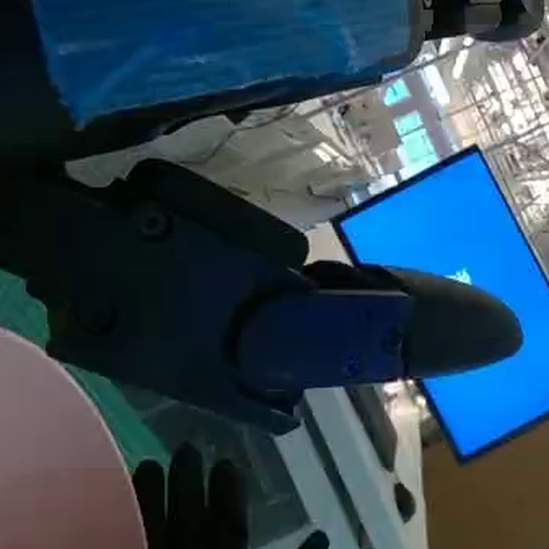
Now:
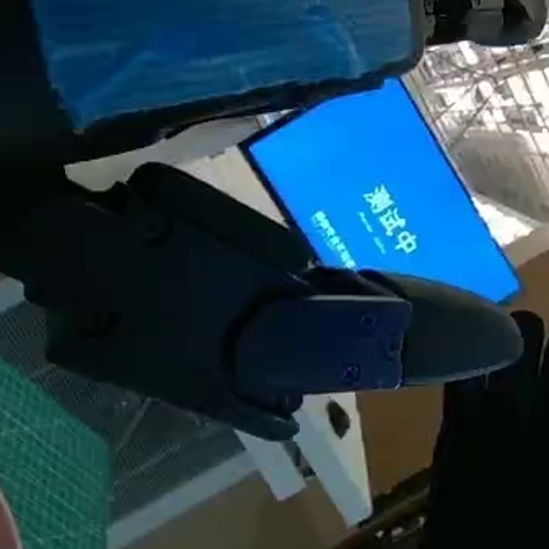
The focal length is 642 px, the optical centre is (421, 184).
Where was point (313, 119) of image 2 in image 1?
[401, 201]
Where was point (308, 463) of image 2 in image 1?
[371, 545]
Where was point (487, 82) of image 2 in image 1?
out of view
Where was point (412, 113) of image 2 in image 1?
[498, 200]
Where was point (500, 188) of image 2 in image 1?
out of view
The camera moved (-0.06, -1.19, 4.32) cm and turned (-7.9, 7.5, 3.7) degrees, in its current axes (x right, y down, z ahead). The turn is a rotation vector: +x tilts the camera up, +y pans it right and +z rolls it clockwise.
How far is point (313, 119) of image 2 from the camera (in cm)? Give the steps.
In image 1: (401, 201)
Lens distortion: small
Corrected for the turn = (401, 201) rotated by (7.9, -7.5, -3.7) degrees = (314, 116)
Disparity in y = 116 − 119 = -3 px, too small to triangulate
Estimated depth ≈ 126.4 cm
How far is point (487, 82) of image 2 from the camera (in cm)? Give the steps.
In image 1: out of view, so can't triangulate
Estimated depth ≈ 582.8 cm
